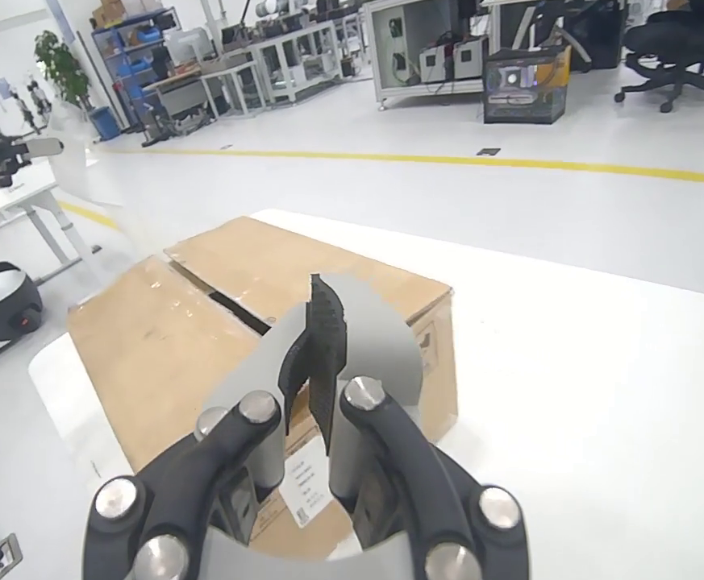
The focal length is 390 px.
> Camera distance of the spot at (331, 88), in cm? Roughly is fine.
About 492 centimeters from the camera.
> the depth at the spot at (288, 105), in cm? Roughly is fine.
About 469 centimeters from the camera.
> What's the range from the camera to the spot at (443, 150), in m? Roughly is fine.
Roughly 2.58 meters.
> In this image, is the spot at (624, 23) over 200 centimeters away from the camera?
Yes
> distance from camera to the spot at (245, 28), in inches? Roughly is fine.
Close to 183 inches.
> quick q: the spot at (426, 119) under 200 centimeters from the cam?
No
